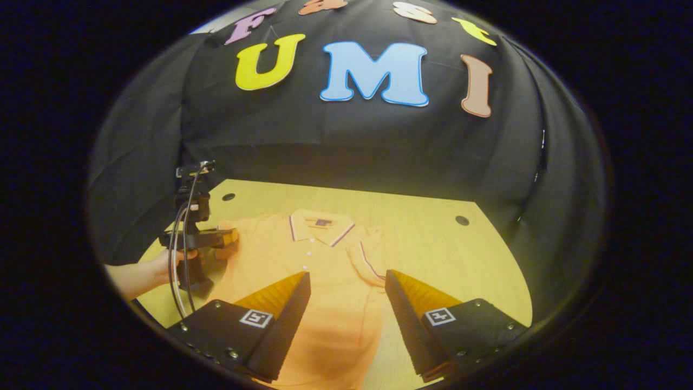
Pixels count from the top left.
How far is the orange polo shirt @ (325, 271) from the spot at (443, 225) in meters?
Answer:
Roughly 0.371 m.
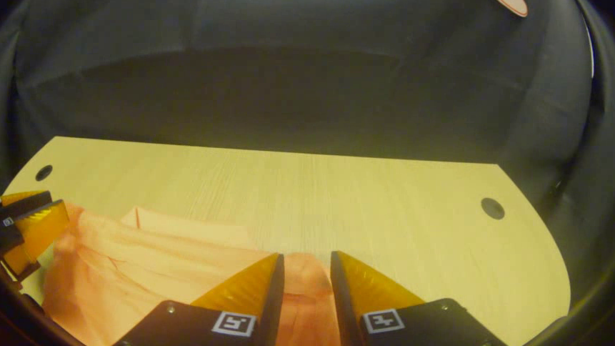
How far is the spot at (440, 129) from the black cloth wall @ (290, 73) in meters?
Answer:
Roughly 0.275 m.
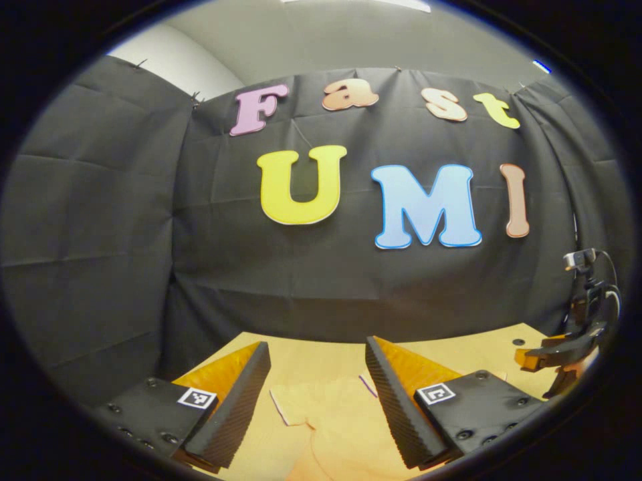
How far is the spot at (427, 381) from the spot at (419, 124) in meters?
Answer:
Roughly 1.031 m.
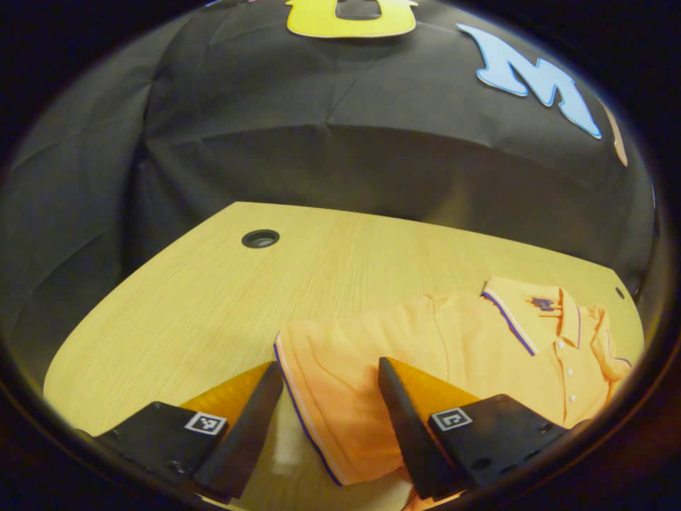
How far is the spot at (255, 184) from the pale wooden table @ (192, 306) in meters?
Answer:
Roughly 0.410 m.
